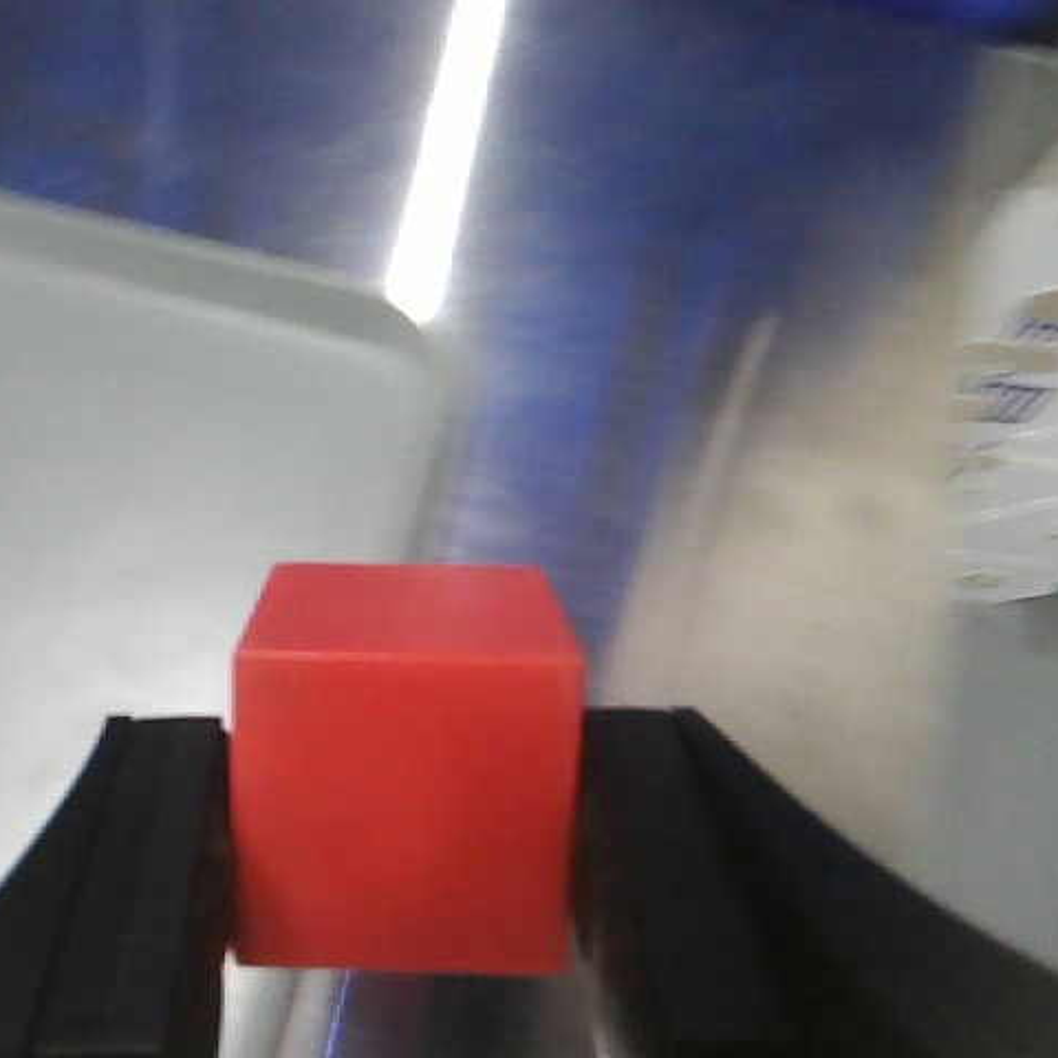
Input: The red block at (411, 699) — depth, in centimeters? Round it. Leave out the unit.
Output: 10
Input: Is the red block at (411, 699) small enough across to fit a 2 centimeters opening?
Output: No
